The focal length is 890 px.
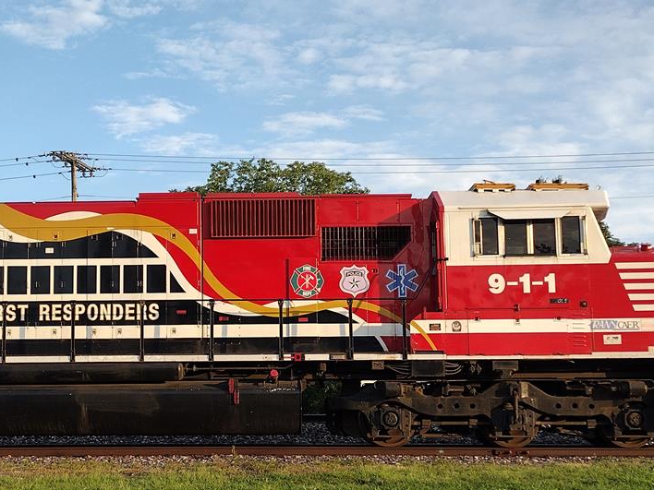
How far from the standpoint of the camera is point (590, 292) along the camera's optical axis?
551 inches

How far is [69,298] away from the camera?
540 inches

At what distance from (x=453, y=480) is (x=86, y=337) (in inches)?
240

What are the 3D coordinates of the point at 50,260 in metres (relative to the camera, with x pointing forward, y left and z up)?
(13.84, 4.43, -0.25)

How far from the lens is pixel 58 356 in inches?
532

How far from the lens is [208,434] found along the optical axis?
1345cm

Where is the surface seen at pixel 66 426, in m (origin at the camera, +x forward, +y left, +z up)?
(13.10, 3.97, -2.78)

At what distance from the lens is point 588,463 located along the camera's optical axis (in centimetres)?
1262

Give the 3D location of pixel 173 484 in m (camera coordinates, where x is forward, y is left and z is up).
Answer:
(10.45, 1.85, -2.90)

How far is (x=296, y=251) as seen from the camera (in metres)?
14.3

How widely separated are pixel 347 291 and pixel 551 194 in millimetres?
3471

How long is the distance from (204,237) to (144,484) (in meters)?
4.80

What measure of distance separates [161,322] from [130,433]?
178 centimetres

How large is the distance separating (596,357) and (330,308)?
4.09 metres

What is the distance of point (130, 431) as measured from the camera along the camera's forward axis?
521 inches

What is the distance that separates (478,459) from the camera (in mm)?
13316

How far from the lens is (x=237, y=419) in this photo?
1337cm

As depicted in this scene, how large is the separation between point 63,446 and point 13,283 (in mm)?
2866
